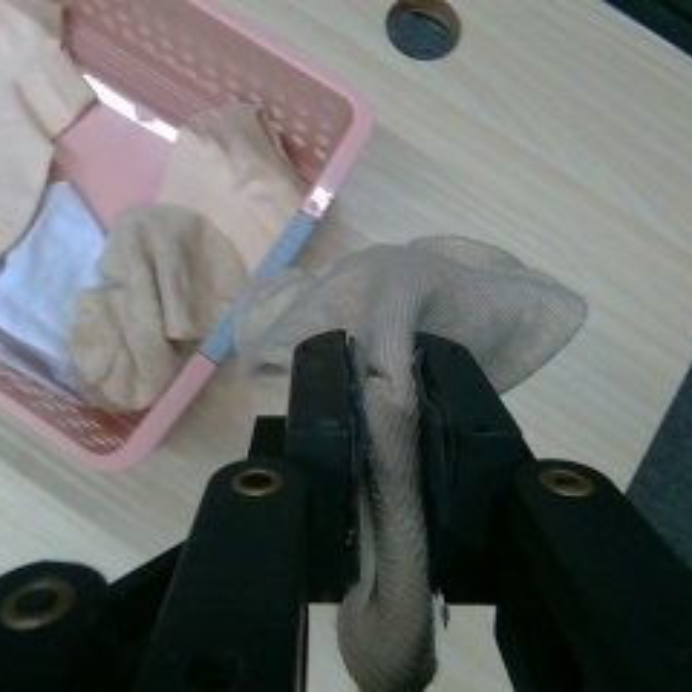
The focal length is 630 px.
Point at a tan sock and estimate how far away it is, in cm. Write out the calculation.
Position in the image: (232, 177)
Edges: (206, 214), (271, 130)
Span in the image = sqrt((271 - 206)^2 + (214 - 130)^2) = 106 px
True span: about 6.2 cm
Depth = focal length * true span / span in the image = 630 * 6.2 / 106 = 36.8 cm
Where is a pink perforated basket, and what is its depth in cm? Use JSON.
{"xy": [171, 61], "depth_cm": 36.6}
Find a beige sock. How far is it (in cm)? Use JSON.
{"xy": [15, 93], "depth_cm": 36.9}
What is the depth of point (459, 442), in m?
0.076
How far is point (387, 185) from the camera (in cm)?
38.3
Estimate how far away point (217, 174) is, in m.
0.372
